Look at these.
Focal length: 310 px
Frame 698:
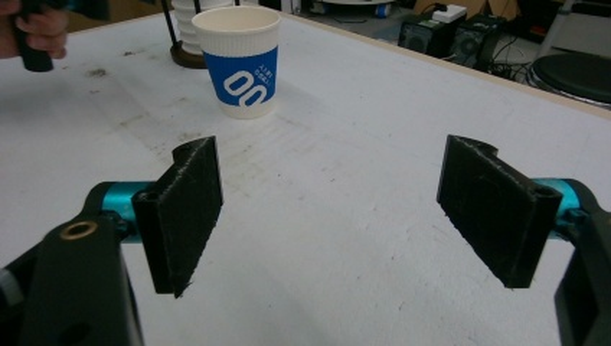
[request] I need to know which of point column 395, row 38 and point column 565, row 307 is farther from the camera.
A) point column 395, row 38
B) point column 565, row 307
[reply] A) point column 395, row 38
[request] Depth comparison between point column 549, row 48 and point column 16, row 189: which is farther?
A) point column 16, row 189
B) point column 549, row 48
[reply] B) point column 549, row 48
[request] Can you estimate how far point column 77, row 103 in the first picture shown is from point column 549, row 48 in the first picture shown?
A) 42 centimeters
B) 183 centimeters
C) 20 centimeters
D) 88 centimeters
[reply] B) 183 centimeters
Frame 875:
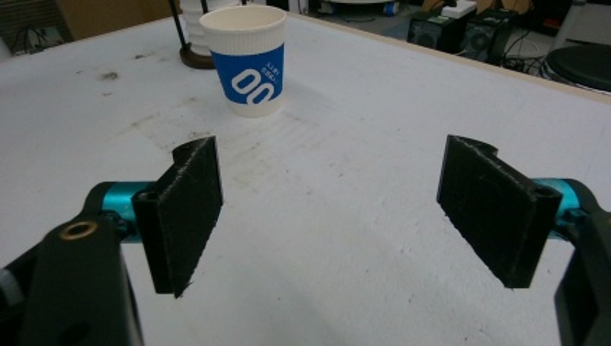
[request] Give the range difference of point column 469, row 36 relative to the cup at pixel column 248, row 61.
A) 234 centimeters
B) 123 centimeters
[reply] B) 123 centimeters
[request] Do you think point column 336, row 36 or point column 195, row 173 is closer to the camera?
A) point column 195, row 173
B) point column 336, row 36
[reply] A) point column 195, row 173
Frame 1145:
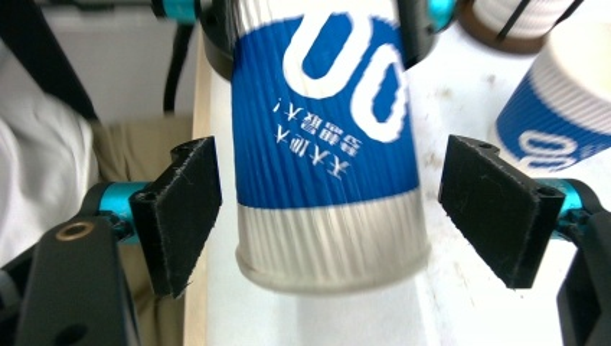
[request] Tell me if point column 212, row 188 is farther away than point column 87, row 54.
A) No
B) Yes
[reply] A) No
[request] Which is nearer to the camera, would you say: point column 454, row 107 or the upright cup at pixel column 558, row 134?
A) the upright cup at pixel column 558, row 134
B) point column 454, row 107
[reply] A) the upright cup at pixel column 558, row 134
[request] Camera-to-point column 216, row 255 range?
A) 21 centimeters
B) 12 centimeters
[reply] A) 21 centimeters
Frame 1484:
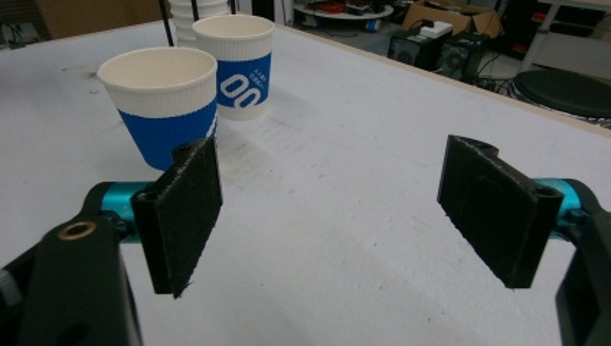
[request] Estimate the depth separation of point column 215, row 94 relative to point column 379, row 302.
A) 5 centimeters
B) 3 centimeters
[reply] A) 5 centimeters
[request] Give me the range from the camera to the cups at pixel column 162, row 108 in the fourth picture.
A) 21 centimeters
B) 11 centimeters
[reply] A) 21 centimeters
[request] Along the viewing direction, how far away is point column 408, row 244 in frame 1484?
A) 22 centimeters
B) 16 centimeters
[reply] A) 22 centimeters
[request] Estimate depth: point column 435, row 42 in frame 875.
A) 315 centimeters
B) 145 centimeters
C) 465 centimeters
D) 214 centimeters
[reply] B) 145 centimeters
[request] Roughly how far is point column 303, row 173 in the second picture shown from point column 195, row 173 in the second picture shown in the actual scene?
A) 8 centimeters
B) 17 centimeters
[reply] B) 17 centimeters
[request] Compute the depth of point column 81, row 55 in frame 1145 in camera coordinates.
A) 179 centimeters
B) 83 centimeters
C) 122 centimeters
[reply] C) 122 centimeters
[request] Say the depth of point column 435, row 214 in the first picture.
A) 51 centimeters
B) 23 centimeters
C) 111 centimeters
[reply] B) 23 centimeters
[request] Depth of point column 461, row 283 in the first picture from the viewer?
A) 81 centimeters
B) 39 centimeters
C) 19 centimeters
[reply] C) 19 centimeters
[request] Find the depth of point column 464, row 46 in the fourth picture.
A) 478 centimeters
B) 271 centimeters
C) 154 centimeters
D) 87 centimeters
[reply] C) 154 centimeters
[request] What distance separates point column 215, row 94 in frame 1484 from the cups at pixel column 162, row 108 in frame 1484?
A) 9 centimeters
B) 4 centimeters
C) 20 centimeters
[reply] B) 4 centimeters
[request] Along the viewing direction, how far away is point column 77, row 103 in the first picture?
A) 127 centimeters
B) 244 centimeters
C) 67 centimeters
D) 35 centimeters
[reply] D) 35 centimeters
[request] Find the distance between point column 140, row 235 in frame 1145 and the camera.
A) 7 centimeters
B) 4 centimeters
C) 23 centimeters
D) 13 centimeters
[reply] A) 7 centimeters
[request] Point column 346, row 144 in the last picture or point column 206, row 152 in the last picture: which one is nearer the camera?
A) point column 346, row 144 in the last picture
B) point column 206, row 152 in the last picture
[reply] B) point column 206, row 152 in the last picture
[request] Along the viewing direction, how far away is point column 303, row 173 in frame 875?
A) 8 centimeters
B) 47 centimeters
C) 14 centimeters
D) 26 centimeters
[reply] D) 26 centimeters
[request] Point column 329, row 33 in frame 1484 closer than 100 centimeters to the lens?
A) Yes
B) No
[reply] B) No
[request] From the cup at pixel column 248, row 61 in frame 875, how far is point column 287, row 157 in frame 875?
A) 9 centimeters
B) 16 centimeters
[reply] A) 9 centimeters
